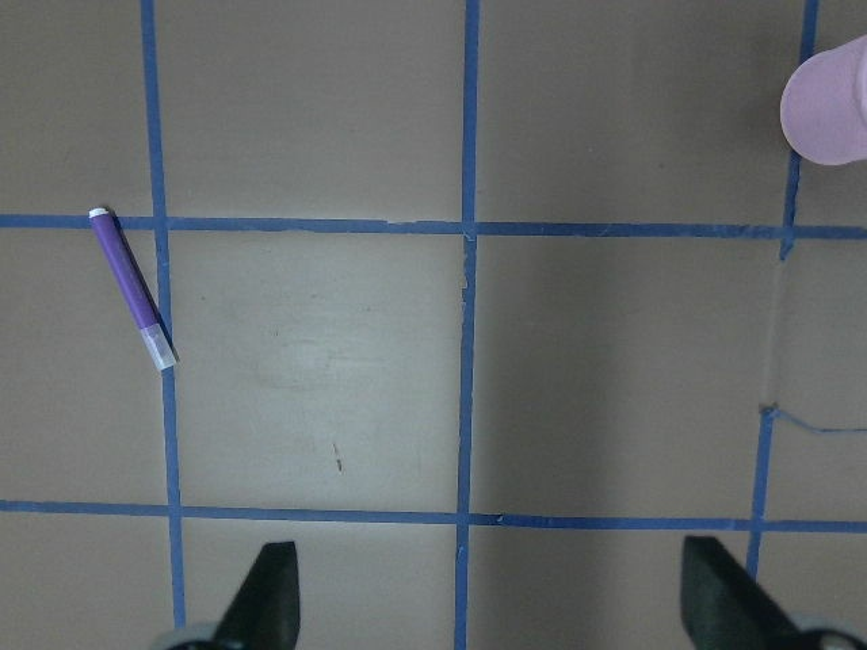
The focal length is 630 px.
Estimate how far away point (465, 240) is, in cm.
48.9
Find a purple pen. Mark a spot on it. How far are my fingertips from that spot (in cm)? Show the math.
Where the fingertips would meet: pixel (485, 552), depth: about 16.0 cm
Purple pen: pixel (103, 224), depth: about 48.8 cm
Forward = object depth - fingertip depth = 48.8 - 16.0 = 32.8 cm
Right of the fingertips: about -27.2 cm
Down from the fingertips: about -13.8 cm
Straight-line distance = sqrt(forward^2 + right^2 + down^2) = sqrt(32.8^2 + (-27.2)^2 + (-13.8)^2) = 44.8 cm
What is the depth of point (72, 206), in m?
0.495
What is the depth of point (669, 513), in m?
0.518
